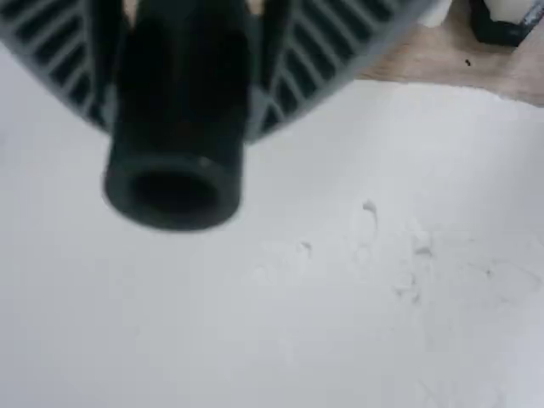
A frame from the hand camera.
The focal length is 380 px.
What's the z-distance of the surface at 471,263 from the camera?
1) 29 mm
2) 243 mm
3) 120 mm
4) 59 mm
2) 243 mm
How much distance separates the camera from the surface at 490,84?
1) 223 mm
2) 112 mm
1) 223 mm
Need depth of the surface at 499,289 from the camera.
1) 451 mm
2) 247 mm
2) 247 mm
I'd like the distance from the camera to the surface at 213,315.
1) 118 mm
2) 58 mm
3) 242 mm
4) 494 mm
3) 242 mm
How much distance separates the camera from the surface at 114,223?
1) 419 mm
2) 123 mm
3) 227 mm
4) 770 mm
3) 227 mm
